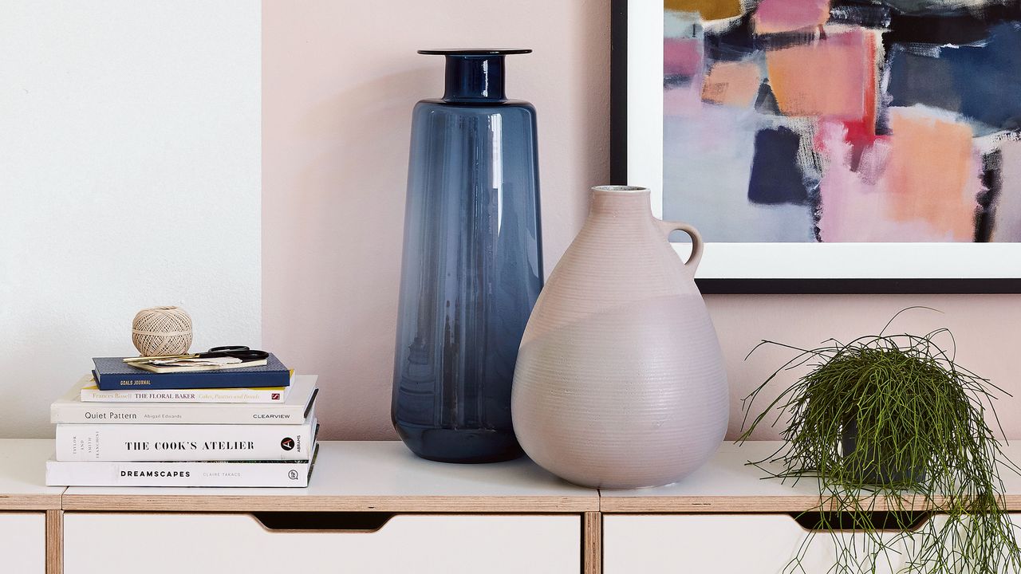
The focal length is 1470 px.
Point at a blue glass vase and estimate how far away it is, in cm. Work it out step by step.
Pixel: (467, 261)
Edges: (452, 461), (480, 50)
Span in the image = √((480 - 452)² + (461 - 50)²) = 412 px
Physical span ≈ 45.2 cm
Depth = focal length × physical span / span in the image = 1470 × 45.2 / 412 = 161.3 cm
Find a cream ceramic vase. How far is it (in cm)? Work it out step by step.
Pixel: (620, 355)
Edges: (615, 486), (627, 188)
Span in the image = √((627 - 615)² + (486 - 188)²) = 298 px
Physical span ≈ 30.4 cm
Depth = focal length × physical span / span in the image = 1470 × 30.4 / 298 = 150.0 cm
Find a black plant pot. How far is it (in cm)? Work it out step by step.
Pixel: (875, 461)
Edges: (841, 442), (920, 481)
Span in the image = √((920 - 841)² + (481 - 442)²) = 88 px
Physical span ≈ 9.2 cm
Depth = focal length × physical span / span in the image = 1470 × 9.2 / 88 = 153.7 cm
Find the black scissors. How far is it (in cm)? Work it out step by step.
Pixel: (210, 355)
Edges: (124, 359), (269, 353)
Span in the image = √((269 - 124)² + (359 - 353)²) = 145 px
Physical span ≈ 16.0 cm
Depth = focal length × physical span / span in the image = 1470 × 16.0 / 145 = 162.2 cm
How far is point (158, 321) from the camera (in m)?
1.581
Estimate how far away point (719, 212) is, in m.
1.745
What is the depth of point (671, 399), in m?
1.485
